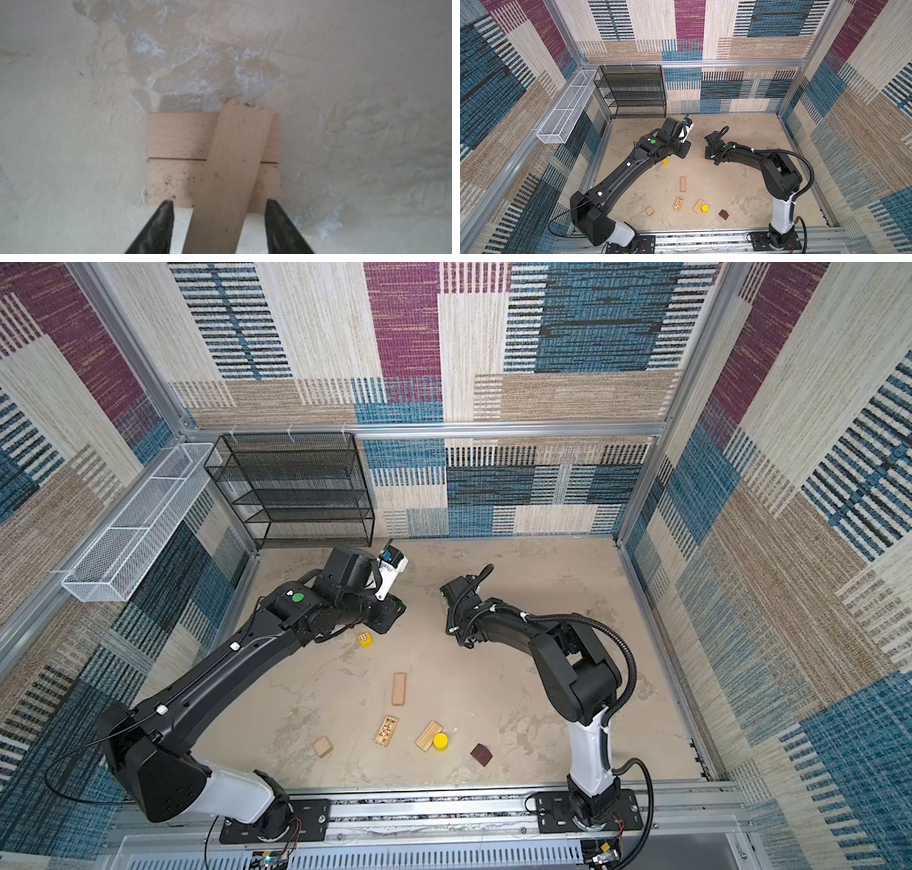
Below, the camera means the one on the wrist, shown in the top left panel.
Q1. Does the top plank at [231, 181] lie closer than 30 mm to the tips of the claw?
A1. yes

